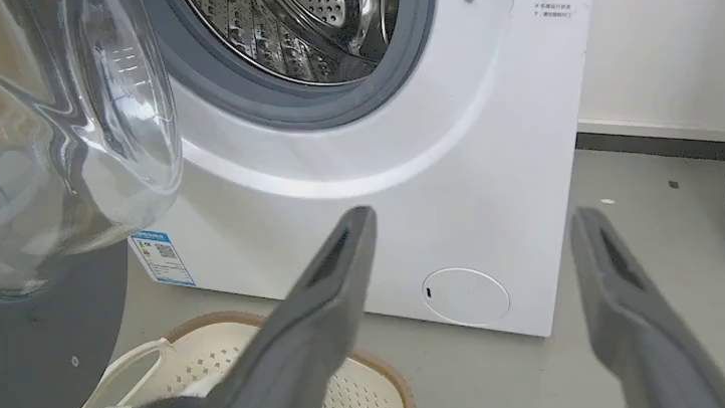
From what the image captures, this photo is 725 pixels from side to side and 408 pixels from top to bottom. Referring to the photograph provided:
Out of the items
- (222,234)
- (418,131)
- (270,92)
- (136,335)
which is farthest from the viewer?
(136,335)

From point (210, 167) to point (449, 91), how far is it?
12.33 inches

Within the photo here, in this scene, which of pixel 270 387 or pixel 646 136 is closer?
pixel 270 387

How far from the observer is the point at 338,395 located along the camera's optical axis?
57.7 centimetres

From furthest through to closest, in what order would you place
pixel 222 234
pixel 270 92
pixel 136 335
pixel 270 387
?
1. pixel 136 335
2. pixel 222 234
3. pixel 270 92
4. pixel 270 387

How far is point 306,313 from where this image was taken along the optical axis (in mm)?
86

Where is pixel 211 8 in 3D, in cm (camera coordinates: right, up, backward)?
(-21.0, 27.8, -74.3)

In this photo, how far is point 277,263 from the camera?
2.316 feet

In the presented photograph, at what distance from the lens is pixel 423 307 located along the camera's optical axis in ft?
2.186

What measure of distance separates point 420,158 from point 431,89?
0.258ft

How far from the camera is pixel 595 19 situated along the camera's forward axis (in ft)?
2.656

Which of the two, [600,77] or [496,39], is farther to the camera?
[600,77]

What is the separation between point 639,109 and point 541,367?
22.17 inches

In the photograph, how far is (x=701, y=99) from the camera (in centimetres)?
82.0

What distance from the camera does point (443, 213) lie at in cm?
54.5

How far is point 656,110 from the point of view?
0.866 m

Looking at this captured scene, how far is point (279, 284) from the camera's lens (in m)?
0.738

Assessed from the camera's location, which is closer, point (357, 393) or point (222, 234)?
point (357, 393)

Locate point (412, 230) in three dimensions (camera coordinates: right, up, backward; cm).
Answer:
(5.8, -3.1, -57.8)

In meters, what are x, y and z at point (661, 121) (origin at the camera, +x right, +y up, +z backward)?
(0.584, 0.165, -0.875)

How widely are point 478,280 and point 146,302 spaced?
0.545 meters

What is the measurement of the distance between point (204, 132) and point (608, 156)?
77.0cm

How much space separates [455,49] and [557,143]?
130mm
